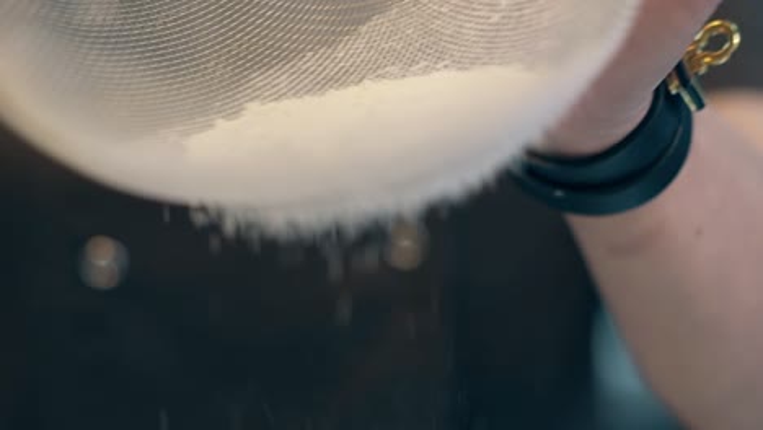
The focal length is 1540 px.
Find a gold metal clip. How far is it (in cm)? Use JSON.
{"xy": [703, 61], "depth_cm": 43.7}
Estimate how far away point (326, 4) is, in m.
0.337
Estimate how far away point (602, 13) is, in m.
0.347
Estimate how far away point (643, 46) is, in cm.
39.8
